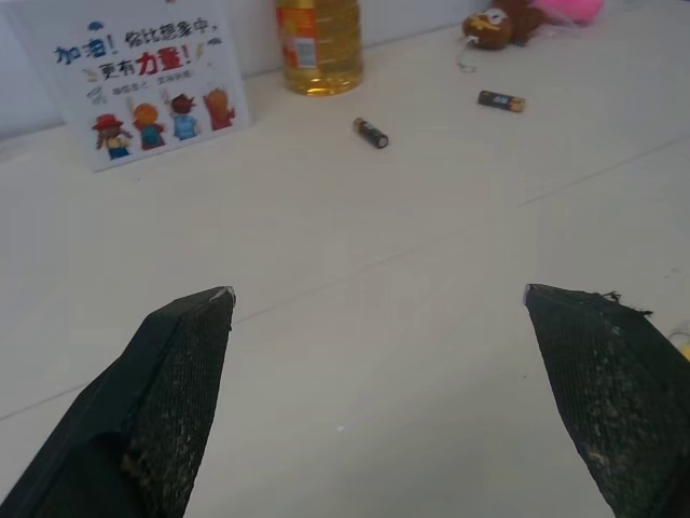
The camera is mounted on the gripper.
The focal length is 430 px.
**am i right that the spot at x=457, y=267 is further from camera than the spot at x=67, y=70
Answer yes or no.**
no

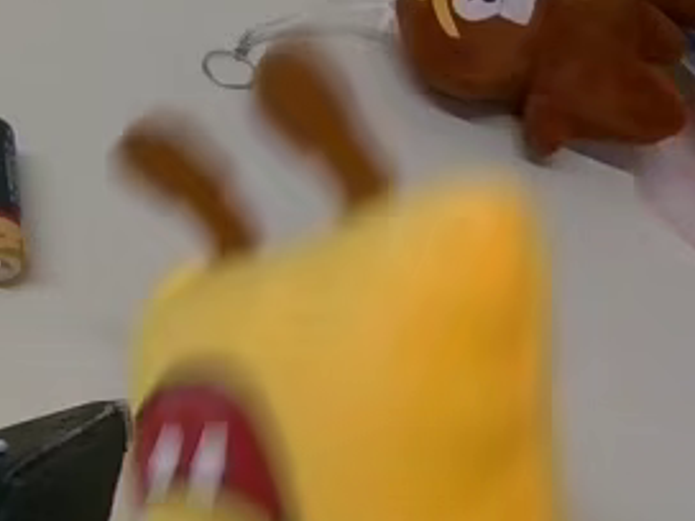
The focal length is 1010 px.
**am i right that the spot at x=282, y=88 is further from camera than the spot at x=374, y=501
Answer yes or no.**
yes

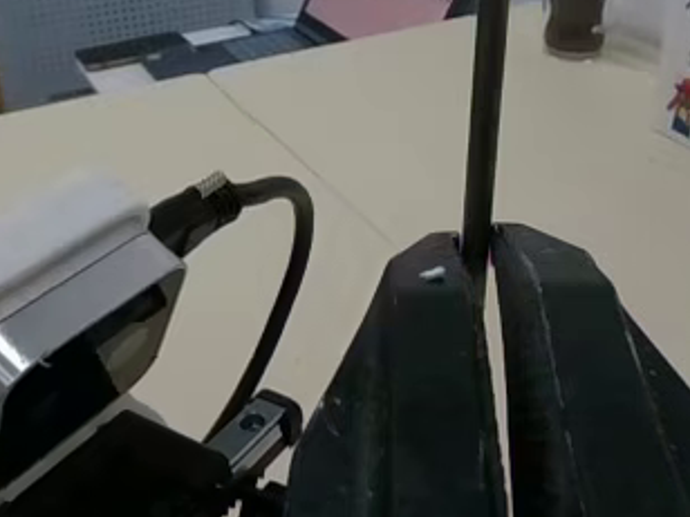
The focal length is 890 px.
**am i right that the spot at x=249, y=448 is further from camera than the spot at x=590, y=32
Answer yes or no.**
no

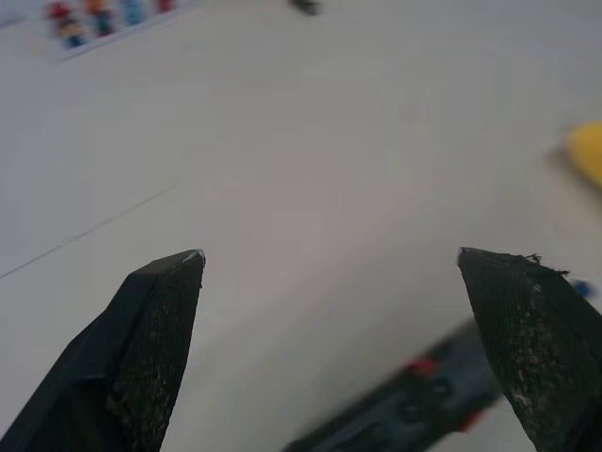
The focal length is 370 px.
**am i right that the spot at x=315, y=408 is further from camera than the spot at x=527, y=308
Answer yes or no.**
yes

